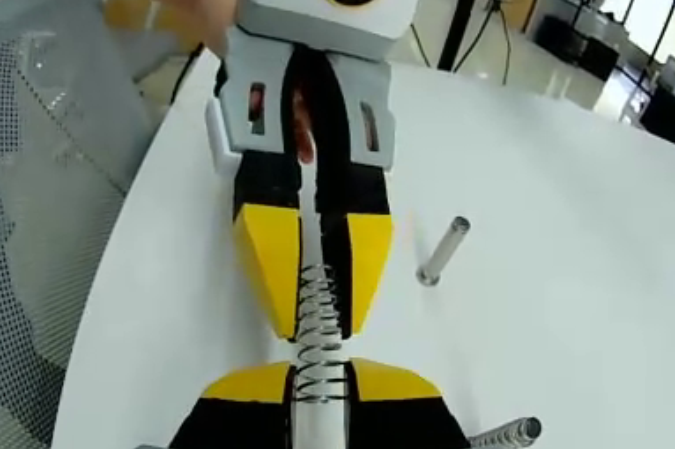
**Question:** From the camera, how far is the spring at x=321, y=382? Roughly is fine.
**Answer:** ~0.12 meters

